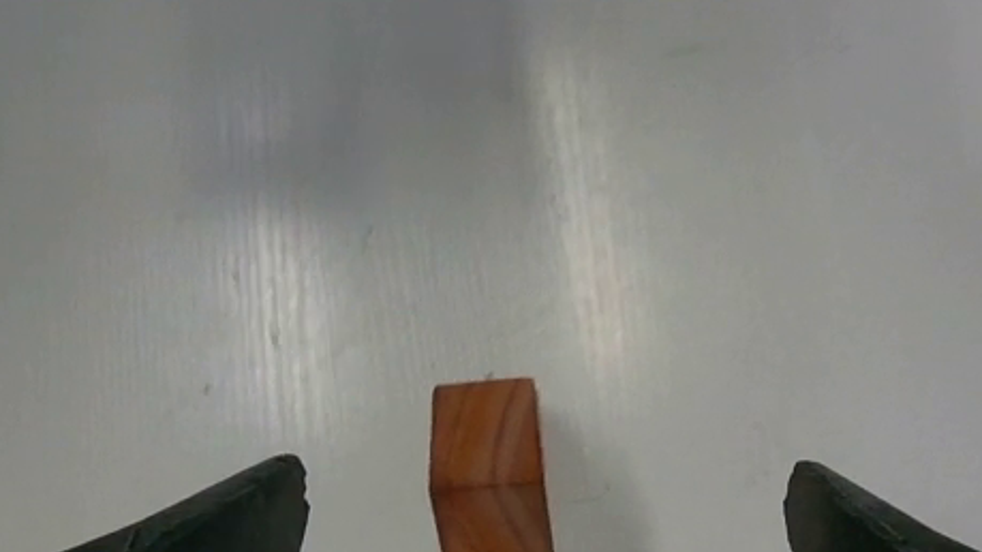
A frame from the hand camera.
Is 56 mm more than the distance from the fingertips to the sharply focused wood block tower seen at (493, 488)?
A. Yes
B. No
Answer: B. No
